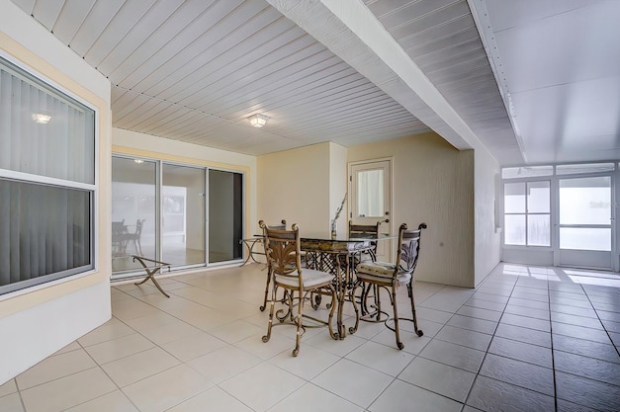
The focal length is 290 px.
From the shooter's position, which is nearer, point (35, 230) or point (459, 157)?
point (35, 230)

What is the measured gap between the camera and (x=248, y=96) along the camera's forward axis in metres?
3.31

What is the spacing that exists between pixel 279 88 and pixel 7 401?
3161 millimetres

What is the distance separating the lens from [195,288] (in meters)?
4.26

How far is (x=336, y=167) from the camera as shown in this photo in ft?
18.1

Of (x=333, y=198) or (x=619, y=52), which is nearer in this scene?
(x=619, y=52)

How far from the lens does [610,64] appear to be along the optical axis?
2437mm

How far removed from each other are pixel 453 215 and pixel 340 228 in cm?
200

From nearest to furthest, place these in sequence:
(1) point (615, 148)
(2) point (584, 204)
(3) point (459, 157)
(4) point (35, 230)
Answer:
(4) point (35, 230)
(3) point (459, 157)
(1) point (615, 148)
(2) point (584, 204)

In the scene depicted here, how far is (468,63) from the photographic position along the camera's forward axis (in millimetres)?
2417

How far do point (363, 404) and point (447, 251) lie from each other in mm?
3500

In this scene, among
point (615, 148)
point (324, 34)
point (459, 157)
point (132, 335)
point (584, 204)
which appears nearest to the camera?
point (324, 34)

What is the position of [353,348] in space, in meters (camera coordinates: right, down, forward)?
(0.36, 1.18, 2.38)

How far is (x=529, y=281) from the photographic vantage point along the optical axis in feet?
16.3

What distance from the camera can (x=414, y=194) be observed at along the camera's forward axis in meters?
4.90

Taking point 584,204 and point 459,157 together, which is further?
point 584,204

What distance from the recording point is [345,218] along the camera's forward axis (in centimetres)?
561

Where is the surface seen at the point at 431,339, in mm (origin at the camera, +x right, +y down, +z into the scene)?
(1088, 1195, 2569)

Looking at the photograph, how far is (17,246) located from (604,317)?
5555mm

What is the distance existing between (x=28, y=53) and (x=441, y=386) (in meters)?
3.65

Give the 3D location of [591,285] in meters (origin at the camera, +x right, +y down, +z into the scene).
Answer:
(4.61, 1.29, 4.71)

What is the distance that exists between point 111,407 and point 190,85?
2.85 m

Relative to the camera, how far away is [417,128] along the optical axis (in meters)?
4.53
